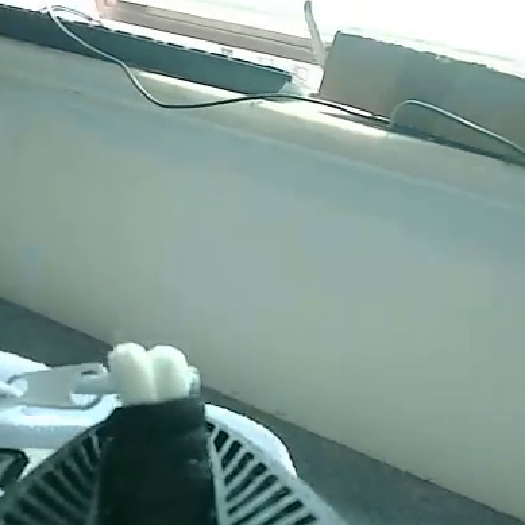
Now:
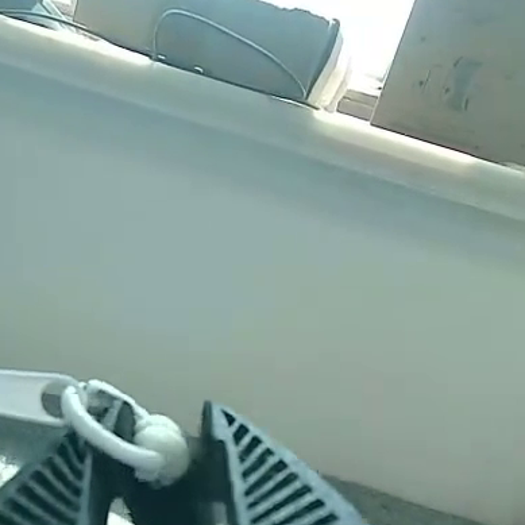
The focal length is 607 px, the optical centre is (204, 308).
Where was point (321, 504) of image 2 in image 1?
on the gripper
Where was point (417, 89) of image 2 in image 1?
out of view
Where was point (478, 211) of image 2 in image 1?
out of view
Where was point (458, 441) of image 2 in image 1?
out of view
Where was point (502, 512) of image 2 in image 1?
out of view
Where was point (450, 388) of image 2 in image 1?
out of view
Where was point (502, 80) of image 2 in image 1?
out of view
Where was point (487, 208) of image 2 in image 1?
out of view
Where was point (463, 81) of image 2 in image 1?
out of view
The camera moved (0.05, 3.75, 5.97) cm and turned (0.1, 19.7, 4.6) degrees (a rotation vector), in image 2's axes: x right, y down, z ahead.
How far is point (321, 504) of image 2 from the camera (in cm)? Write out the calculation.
Same point in image 1: it moves with the camera, so can't triangulate
Depth ≈ 9.2 cm
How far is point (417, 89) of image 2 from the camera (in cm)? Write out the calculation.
Same point in image 1: out of view, so can't triangulate
Depth ≈ 52.5 cm
